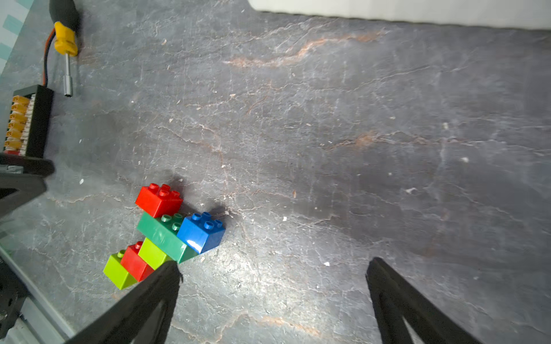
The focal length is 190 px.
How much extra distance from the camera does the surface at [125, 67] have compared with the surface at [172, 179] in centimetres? 5.2
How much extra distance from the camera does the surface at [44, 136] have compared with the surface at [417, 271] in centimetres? 15.9
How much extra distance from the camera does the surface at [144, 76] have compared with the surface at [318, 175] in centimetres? 8.5
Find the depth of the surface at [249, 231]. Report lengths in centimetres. 20.1
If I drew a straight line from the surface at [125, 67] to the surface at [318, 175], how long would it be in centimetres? 31.9
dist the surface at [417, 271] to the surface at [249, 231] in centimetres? 15.0
